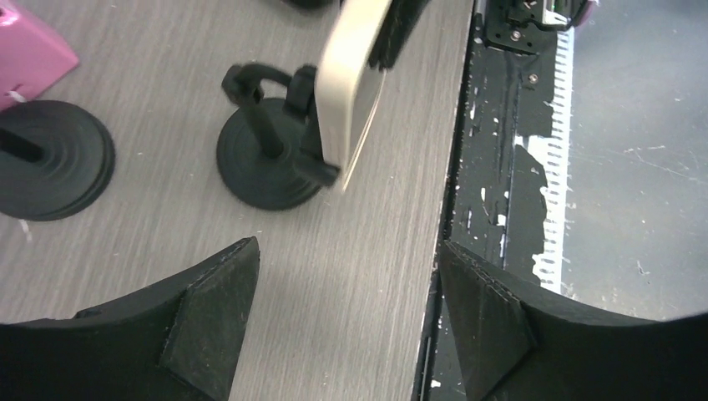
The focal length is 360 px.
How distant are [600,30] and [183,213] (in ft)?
1.784

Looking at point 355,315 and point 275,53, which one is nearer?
point 355,315

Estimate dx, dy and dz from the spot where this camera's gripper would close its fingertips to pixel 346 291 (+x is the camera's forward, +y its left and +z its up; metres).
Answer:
(0.199, 0.004, -0.069)

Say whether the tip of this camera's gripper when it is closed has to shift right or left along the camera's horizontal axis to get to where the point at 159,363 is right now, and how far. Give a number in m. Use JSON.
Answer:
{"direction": "left", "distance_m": 0.037}

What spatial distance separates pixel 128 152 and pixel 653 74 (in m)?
0.618

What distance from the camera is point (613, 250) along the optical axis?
0.395 metres

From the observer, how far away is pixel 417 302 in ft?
1.171

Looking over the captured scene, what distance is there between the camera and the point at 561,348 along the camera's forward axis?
6.2 cm

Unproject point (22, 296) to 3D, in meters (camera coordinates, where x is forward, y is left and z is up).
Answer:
(0.307, 0.285, -0.082)

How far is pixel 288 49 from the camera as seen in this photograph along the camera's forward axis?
0.391 meters

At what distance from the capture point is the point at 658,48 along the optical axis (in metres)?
0.464

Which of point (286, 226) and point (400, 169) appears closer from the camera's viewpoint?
point (286, 226)

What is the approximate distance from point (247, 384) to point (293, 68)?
0.314 meters

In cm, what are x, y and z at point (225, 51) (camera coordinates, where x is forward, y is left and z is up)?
(37.9, 13.6, 15.8)

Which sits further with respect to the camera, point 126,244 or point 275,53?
point 275,53

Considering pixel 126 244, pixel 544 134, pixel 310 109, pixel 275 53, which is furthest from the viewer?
pixel 544 134

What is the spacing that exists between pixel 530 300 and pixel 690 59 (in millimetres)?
591

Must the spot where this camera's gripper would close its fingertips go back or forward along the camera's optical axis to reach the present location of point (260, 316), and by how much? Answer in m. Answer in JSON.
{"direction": "forward", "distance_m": 0.183}

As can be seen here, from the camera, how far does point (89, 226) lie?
326mm

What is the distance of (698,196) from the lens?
42.5cm

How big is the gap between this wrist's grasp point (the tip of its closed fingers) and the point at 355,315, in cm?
21.6

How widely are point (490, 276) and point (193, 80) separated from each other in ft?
1.201

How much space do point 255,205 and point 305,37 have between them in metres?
0.197

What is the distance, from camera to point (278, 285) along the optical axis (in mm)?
340

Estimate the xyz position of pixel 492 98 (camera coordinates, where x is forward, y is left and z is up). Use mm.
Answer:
(414, -159, 118)

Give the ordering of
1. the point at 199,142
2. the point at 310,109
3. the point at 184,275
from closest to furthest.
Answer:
1. the point at 184,275
2. the point at 310,109
3. the point at 199,142

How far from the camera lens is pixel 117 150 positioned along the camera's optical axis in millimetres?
343
